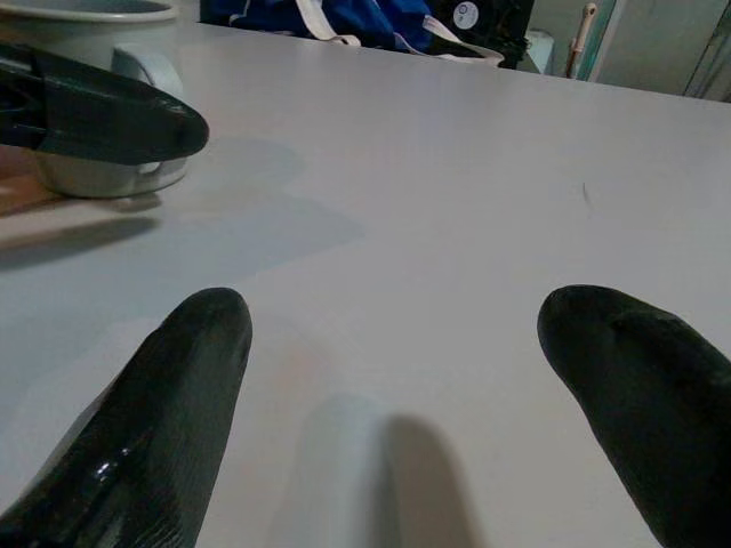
Query: For this photo, is the point at (451, 271) or the point at (168, 280) closer to the camera?
Result: the point at (168, 280)
Query: Could you figure out which of the point at (473, 512) and the point at (426, 409) is farther away?
Result: the point at (426, 409)
Query: From where the camera stands, is the point at (432, 433) or the point at (53, 22) closer?
Result: the point at (432, 433)
Query: From the camera's point of view, is the point at (446, 257) more than 40 centimeters away? Reply YES or NO.
Result: NO
Query: Find the real distance, not the image one, between the point at (451, 271) and the point at (446, 257). (Unit: centimetres)
Result: 1 centimeter
